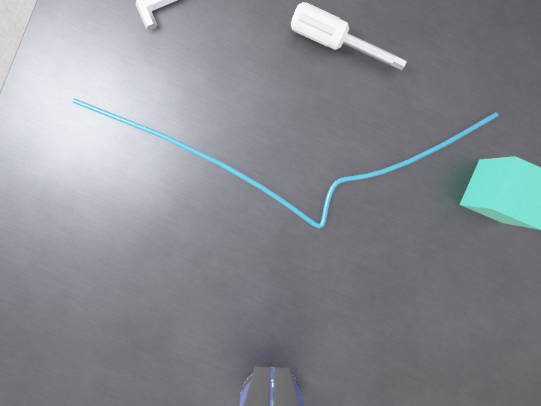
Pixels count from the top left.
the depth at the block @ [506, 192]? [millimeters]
~259 millimeters
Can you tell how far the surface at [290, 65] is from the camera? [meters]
~0.288 meters
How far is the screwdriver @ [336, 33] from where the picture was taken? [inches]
~10.5 inches
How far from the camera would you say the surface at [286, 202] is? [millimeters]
~292 millimeters
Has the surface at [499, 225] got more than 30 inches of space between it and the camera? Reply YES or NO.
NO
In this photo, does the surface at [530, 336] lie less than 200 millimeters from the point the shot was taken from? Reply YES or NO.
NO
